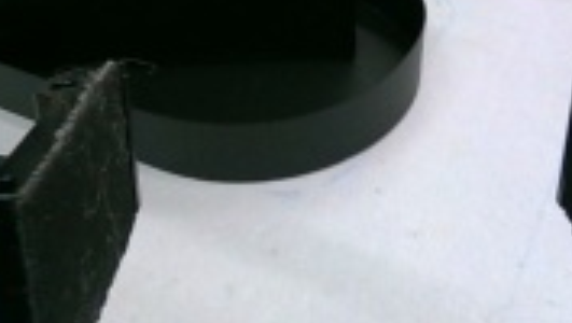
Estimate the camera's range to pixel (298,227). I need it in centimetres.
About 25.7 centimetres.
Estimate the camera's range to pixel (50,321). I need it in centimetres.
About 8.2 centimetres.
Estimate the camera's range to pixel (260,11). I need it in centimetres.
About 31.0 centimetres.
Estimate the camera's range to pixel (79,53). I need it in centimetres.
About 33.0 centimetres.
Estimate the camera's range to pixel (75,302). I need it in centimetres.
About 9.0 centimetres.
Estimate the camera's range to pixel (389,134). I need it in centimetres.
About 29.1 centimetres.
